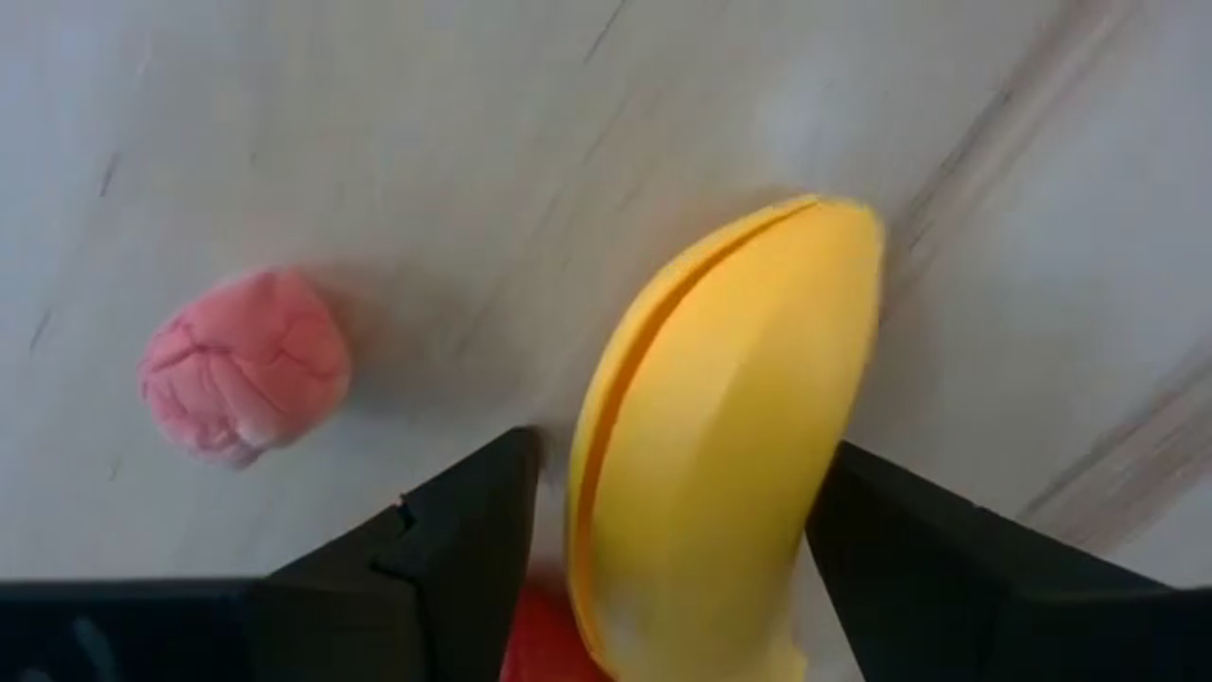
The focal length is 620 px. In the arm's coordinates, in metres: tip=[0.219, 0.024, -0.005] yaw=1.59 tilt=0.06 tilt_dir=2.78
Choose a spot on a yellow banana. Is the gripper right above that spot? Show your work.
Yellow banana: at (728, 436)
Spot straight below the gripper: (668, 453)
Offset right in the picture ≈ 0.004 m
Offset up in the picture ≈ 0.017 m
Picture right, in the arm's axes = (cos(yaw), sin(yaw)) = (cos(1.59), sin(1.59)) = (-0.019, 1.000)
Picture up, in the arm's axes = (-sin(yaw), cos(yaw)) = (-1.000, -0.019)
Move = offset right * picture right + offset up * picture up = 0.004 * (-0.019, 1.000) + 0.017 * (-1.000, -0.019) = (-0.017, 0.004) m
New position = tip + move = (0.219, 0.024) + (-0.017, 0.004) = (0.202, 0.028) m
Distance to move = sqrt((-0.017)^2 + 0.004^2) = 0.017 m
Lined up (within 0.02 m)? 0.017 < 0.02, so yes
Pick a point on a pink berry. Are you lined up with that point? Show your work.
Pink berry: at (249, 364)
Spot straight below the gripper: (668, 453)
Offset right in the picture ≈ -0.060 m
Offset up in the picture ≈ 0.024 m
Picture right, in the arm's axes = (cos(yaw), sin(yaw)) = (cos(1.59), sin(1.59)) = (-0.019, 1.000)
Picture up, in the arm's axes = (-sin(yaw), cos(yaw)) = (-1.000, -0.019)
Move = offset right * picture right + offset up * picture up = -0.060 * (-0.019, 1.000) + 0.024 * (-1.000, -0.019) = (-0.023, -0.060) m
New position = tip + move = (0.219, 0.024) + (-0.023, -0.060) = (0.196, -0.036) m
Distance to move = sqrt((-0.023)^2 + (-0.060)^2) = 0.064 m
Lined up (within 0.02 m)? 0.064 >= 0.02, so no
